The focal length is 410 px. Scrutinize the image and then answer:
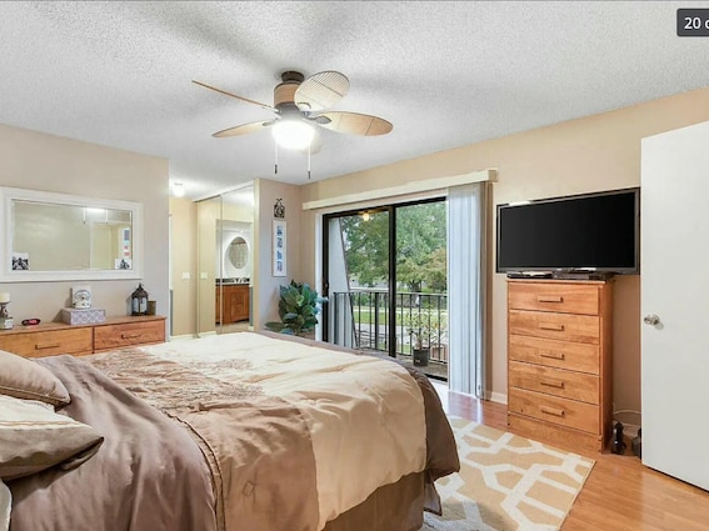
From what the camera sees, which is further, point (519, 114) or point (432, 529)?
point (519, 114)

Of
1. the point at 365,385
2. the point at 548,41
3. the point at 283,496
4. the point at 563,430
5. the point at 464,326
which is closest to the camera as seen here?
the point at 283,496

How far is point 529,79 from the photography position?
8.32 ft

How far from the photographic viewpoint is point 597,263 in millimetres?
2917

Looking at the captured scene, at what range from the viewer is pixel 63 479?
1.02 meters

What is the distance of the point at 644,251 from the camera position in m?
2.59

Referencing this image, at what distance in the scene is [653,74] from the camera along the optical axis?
2.48 metres

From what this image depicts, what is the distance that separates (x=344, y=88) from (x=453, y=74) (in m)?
0.81

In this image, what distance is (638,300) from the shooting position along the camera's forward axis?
2.93m

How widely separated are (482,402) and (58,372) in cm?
320

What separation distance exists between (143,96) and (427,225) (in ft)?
9.62

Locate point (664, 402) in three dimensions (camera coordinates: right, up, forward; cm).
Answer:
(187, -83, 247)

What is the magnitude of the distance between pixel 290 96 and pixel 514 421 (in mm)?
2813

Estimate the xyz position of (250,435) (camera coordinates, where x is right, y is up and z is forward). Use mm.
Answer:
(-325, -533, 1283)

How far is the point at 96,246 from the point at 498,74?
12.1 feet

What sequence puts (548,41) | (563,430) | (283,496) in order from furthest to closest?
(563,430), (548,41), (283,496)

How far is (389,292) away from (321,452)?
11.4 feet

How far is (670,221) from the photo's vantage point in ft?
8.05

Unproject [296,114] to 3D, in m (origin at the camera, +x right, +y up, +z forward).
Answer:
(-0.34, 0.88, 2.39)

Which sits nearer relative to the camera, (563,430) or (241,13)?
(241,13)

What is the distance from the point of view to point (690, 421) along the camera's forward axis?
235 centimetres

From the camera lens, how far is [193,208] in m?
6.49
